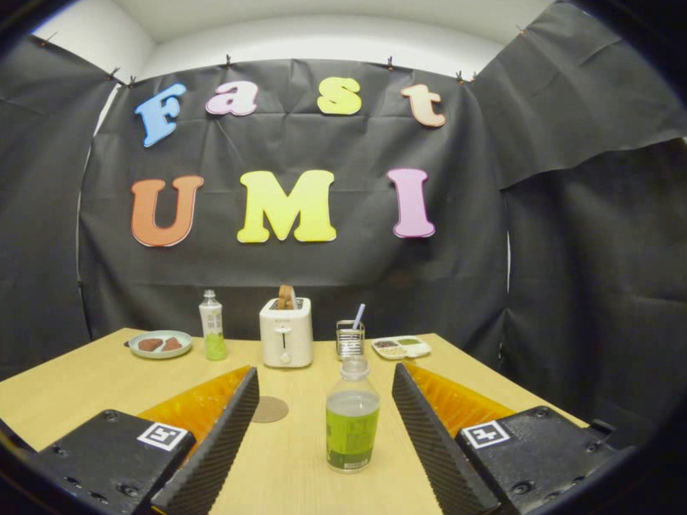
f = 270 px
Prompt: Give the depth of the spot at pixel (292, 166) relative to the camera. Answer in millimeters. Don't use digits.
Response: nine hundred thirteen millimetres

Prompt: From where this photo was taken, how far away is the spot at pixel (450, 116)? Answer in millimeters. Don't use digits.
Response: nine hundred eighty-four millimetres

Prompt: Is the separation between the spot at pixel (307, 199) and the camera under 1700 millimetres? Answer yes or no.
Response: yes

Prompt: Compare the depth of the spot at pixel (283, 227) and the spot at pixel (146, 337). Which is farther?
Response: the spot at pixel (283, 227)

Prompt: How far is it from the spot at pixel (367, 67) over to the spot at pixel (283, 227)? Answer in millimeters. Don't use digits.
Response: nine hundred eighty-nine millimetres

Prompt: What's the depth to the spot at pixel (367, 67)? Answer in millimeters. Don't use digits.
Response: nine hundred eighty-nine millimetres

